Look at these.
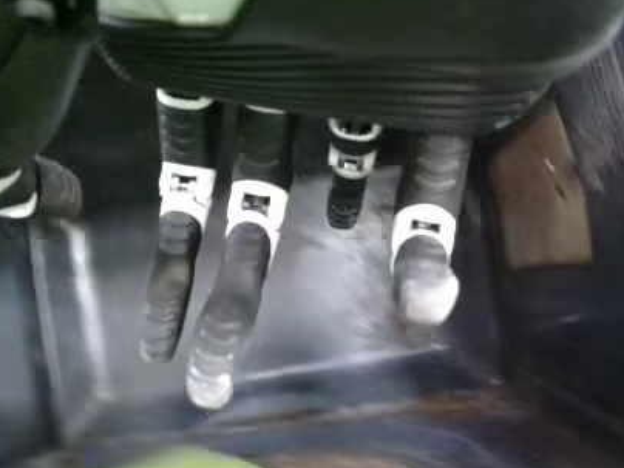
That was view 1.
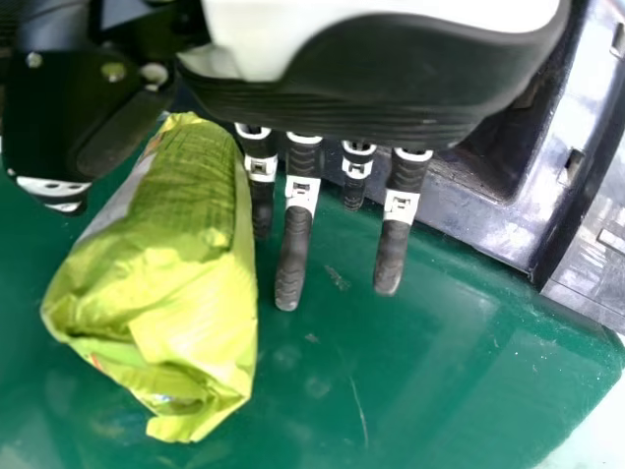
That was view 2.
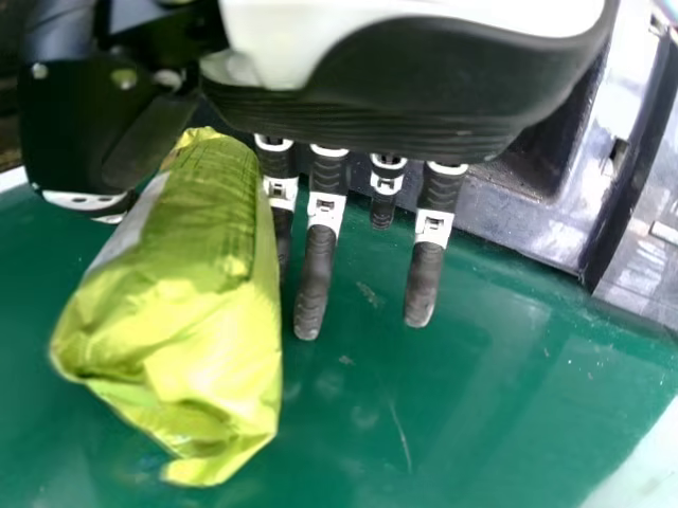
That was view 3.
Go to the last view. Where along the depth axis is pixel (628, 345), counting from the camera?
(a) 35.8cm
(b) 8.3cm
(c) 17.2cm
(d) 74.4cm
(c) 17.2cm
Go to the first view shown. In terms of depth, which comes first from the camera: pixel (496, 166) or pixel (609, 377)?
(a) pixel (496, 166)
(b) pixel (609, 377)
(b) pixel (609, 377)
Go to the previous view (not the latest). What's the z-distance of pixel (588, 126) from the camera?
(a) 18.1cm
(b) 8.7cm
(a) 18.1cm
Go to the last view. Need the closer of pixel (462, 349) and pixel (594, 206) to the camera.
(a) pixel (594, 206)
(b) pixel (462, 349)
(b) pixel (462, 349)
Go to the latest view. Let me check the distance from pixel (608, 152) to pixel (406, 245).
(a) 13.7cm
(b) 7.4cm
(a) 13.7cm
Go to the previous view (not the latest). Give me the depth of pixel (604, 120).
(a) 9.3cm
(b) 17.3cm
(b) 17.3cm
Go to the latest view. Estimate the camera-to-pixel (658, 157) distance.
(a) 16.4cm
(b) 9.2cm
(a) 16.4cm
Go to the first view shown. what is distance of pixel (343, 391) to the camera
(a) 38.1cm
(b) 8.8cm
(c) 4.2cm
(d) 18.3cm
(a) 38.1cm
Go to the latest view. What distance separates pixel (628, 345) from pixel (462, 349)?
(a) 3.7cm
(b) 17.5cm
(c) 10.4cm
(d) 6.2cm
(c) 10.4cm
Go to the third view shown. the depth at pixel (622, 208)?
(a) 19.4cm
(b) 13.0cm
(a) 19.4cm
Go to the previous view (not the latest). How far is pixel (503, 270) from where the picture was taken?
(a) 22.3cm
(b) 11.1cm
(a) 22.3cm
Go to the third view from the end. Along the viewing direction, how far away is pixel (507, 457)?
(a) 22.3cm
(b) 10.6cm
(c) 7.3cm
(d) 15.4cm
(a) 22.3cm
